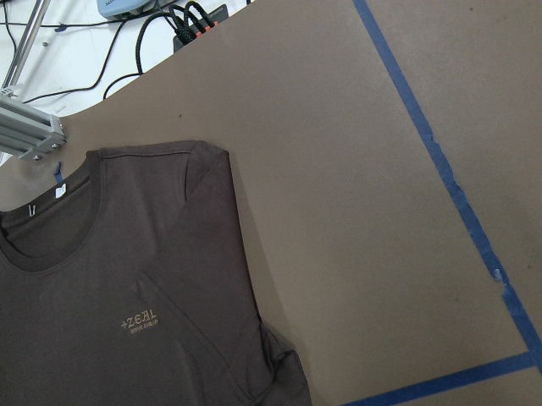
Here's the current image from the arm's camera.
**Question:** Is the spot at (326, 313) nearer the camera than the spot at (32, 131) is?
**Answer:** yes

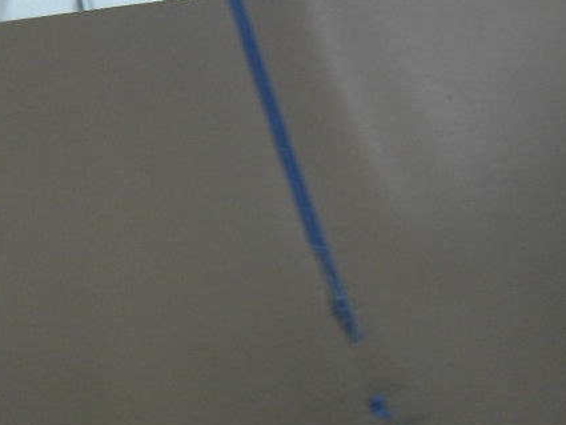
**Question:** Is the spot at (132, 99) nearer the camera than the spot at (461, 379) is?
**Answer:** no

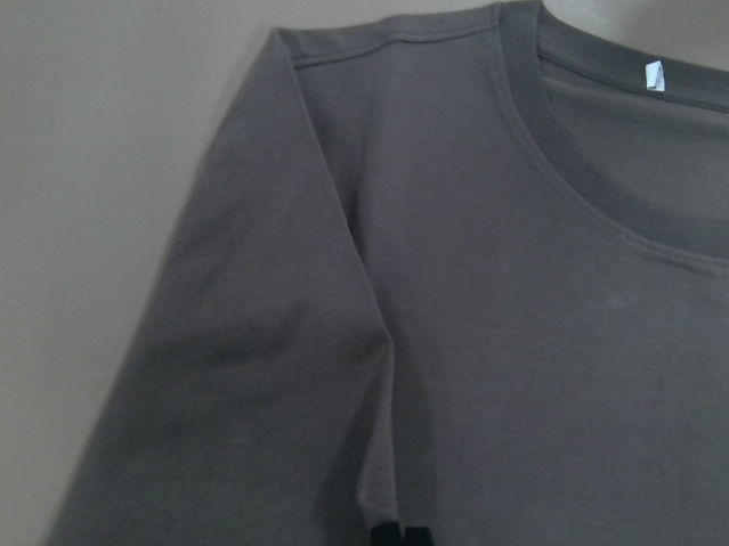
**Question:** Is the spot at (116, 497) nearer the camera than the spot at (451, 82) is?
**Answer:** yes

